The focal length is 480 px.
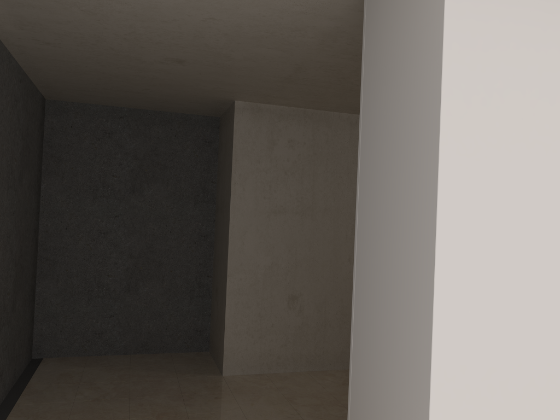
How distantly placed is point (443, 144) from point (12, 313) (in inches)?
140

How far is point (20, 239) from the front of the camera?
12.9 ft

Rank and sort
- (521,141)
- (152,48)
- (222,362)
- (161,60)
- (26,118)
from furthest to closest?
(222,362) → (26,118) → (161,60) → (152,48) → (521,141)

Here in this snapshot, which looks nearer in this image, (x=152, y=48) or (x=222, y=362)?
(x=152, y=48)

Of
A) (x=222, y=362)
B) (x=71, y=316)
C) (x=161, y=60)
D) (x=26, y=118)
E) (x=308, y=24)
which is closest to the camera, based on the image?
(x=308, y=24)

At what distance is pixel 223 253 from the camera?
460cm

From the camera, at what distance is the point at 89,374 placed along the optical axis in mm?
4265

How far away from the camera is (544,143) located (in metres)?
1.71

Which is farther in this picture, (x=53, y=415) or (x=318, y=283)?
(x=318, y=283)

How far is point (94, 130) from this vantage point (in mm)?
4821

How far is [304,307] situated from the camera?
4609 millimetres

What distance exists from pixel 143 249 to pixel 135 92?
1.59m

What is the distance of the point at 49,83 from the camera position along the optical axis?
410 centimetres

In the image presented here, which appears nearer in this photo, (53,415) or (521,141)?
(521,141)

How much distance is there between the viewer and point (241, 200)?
443 cm

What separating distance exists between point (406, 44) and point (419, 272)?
0.84 metres

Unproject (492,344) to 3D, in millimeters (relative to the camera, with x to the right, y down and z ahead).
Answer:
(718, 456, 1639)

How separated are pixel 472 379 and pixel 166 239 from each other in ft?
12.7

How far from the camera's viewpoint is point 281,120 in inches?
179

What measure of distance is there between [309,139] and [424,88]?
9.73 ft

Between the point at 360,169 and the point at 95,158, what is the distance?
137 inches

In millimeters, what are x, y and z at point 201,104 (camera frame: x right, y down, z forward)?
(-752, -1008, 4645)

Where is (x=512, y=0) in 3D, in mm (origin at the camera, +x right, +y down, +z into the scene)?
(802, -723, 1671)
